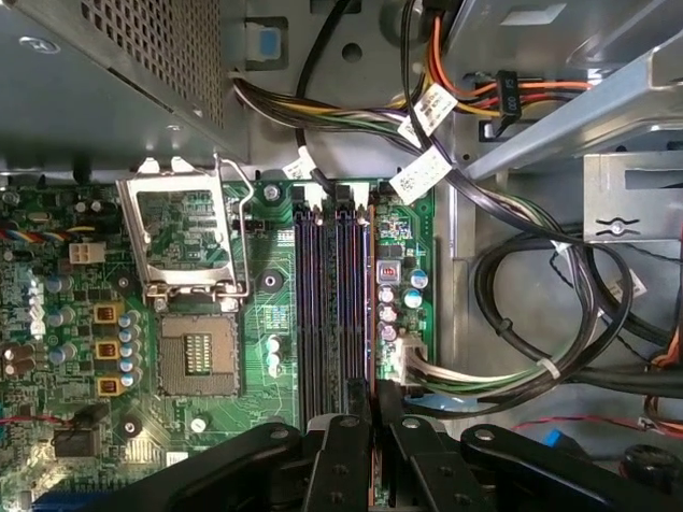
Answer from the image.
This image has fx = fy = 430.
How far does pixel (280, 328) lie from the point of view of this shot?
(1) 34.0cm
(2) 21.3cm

(2) 21.3cm

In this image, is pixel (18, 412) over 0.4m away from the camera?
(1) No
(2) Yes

(1) No

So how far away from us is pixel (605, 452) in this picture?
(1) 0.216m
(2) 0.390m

(1) 0.216m

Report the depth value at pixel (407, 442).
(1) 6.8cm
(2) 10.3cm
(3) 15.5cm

(2) 10.3cm

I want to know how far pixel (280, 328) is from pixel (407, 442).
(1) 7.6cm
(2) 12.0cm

(2) 12.0cm

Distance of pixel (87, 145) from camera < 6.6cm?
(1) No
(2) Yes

(1) No

